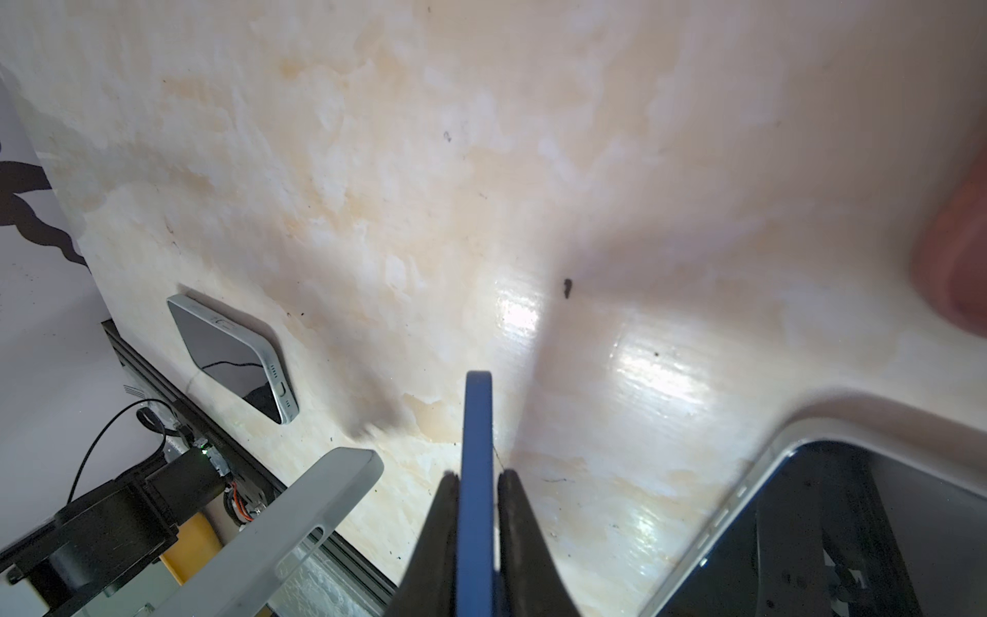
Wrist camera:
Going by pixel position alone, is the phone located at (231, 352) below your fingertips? no
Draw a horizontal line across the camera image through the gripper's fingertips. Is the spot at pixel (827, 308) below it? no
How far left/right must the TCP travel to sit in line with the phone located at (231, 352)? left: 19.3 centimetres
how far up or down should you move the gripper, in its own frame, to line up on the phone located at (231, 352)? down: 6.5 centimetres
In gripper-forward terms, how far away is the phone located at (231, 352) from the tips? 15.4 centimetres
